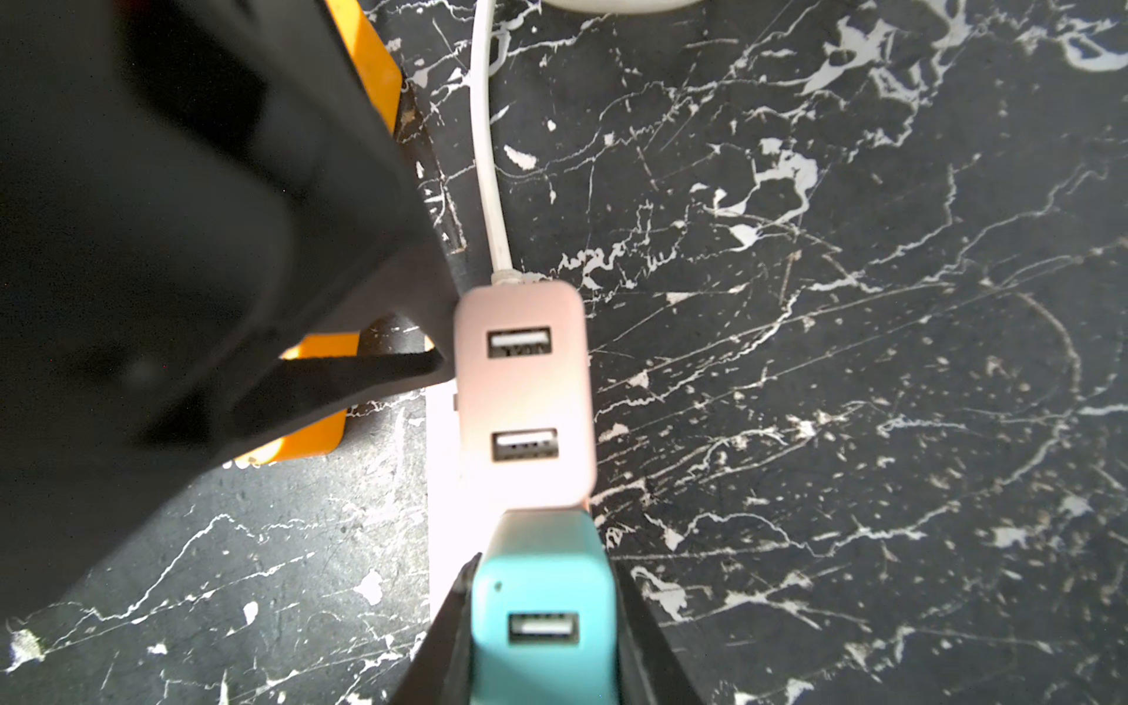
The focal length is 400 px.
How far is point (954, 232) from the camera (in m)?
0.141
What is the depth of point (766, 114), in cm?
15.2
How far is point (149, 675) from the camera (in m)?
0.159
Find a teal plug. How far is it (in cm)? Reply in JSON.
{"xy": [542, 596], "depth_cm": 6.8}
